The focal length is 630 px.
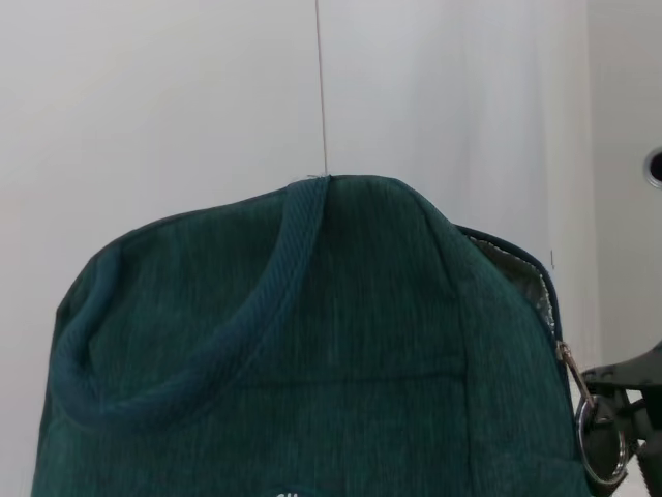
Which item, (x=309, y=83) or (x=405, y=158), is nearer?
(x=309, y=83)

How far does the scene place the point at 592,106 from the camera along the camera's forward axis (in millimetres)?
1526

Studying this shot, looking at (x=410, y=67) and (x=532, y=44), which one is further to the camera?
(x=532, y=44)

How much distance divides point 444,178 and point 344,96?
250 millimetres

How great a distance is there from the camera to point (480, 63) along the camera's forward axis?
3.290 feet

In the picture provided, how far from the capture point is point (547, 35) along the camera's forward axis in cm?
126.6

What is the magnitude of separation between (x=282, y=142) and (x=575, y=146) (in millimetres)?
981

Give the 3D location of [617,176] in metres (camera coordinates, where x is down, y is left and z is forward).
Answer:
(-0.179, -0.697, 1.516)

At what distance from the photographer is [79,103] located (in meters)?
0.456

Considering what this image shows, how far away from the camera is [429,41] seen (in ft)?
2.861

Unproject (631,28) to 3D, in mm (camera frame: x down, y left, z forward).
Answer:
(-521, -716, 1483)

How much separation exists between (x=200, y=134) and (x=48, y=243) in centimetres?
16.6

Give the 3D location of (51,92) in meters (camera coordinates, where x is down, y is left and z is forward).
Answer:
(-0.110, 0.189, 0.440)

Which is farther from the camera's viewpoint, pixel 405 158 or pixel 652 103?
pixel 652 103

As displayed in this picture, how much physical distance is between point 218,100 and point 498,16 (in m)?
0.685

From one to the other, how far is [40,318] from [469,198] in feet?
2.260

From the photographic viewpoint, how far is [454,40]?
934mm

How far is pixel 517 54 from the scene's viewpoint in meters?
1.132

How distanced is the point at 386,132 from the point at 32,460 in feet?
1.742

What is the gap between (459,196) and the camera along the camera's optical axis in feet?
3.089

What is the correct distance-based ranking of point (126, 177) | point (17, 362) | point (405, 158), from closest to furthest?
point (17, 362)
point (126, 177)
point (405, 158)

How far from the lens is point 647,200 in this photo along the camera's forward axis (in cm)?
148.1

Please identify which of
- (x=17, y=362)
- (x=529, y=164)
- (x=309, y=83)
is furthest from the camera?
(x=529, y=164)
